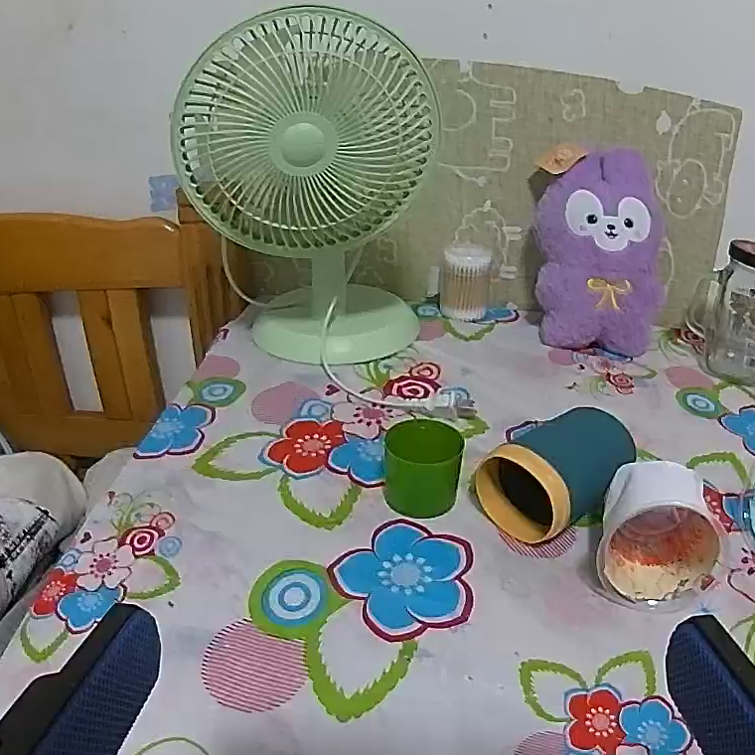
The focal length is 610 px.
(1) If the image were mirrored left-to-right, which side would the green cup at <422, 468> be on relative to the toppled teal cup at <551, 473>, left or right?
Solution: right
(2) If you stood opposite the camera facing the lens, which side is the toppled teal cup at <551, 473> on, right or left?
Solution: left
